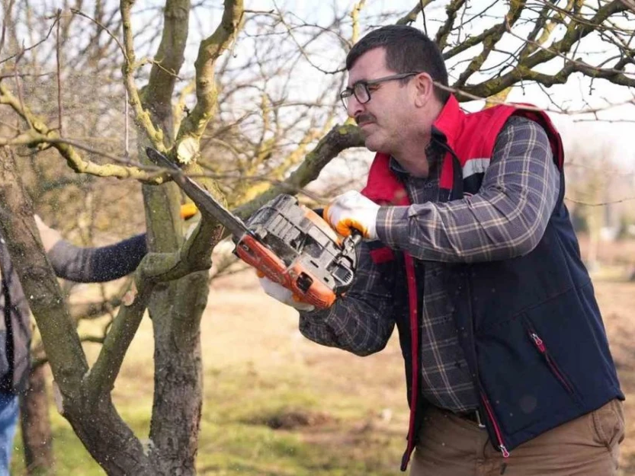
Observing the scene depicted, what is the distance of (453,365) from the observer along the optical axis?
2.62 metres

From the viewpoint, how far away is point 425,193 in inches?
107

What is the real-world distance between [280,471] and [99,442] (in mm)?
3232

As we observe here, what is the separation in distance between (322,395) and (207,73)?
21.7 ft

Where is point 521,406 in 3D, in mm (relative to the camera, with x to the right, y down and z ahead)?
(569, 470, 2495)

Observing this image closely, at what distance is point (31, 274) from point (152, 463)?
34.3 inches

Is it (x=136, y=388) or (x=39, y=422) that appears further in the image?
(x=136, y=388)

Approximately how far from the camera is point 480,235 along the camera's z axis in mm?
2307

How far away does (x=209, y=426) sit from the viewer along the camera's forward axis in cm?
764

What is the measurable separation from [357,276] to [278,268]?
42 centimetres

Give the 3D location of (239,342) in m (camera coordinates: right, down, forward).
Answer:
(-1.12, 1.51, 12.86)

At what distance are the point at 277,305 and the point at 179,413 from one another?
1326 centimetres

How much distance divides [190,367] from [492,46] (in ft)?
5.61

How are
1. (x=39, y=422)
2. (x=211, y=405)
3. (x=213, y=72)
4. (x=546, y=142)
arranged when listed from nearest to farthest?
(x=546, y=142)
(x=213, y=72)
(x=39, y=422)
(x=211, y=405)

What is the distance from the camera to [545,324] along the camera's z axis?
8.16ft

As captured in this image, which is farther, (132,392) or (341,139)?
(132,392)

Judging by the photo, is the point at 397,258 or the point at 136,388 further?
the point at 136,388

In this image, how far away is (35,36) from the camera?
4305 millimetres

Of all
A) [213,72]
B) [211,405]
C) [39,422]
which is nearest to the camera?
[213,72]

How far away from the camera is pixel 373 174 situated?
2886 millimetres

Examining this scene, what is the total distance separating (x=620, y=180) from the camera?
1668 inches

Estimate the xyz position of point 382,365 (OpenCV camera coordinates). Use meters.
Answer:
(0.82, 1.61, 11.26)

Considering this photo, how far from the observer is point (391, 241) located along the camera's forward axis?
2380mm
